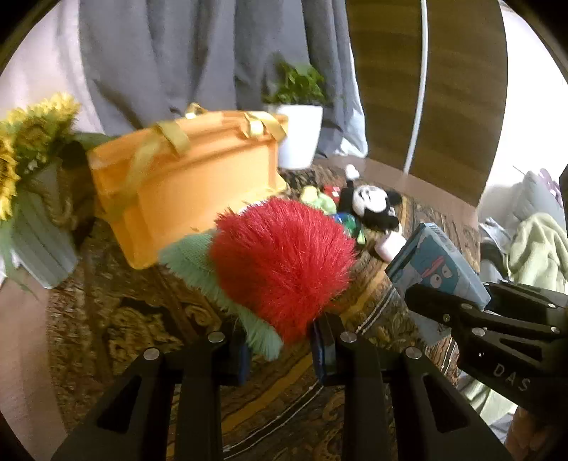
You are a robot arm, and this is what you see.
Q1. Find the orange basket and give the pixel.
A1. column 192, row 191

